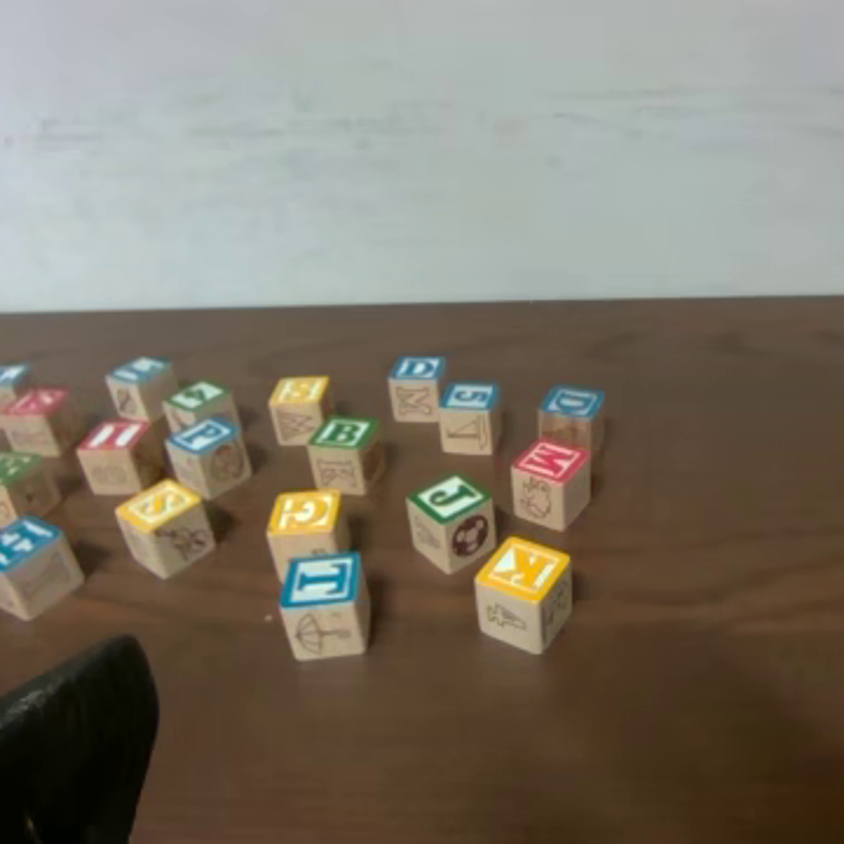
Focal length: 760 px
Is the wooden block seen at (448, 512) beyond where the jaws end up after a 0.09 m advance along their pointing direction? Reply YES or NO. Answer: YES
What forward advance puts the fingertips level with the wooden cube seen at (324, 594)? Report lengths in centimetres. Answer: 17.4 cm along the approach axis.
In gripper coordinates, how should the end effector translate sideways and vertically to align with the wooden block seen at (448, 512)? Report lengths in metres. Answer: It's 0.035 m to the left and 0.110 m down in the gripper's frame.
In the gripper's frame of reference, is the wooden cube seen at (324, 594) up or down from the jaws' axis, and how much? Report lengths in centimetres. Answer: The gripper's vertical error to the wooden cube seen at (324, 594), expressed in its own frame, is 11.8 cm down.
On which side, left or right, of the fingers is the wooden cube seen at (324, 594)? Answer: Hmm, left.
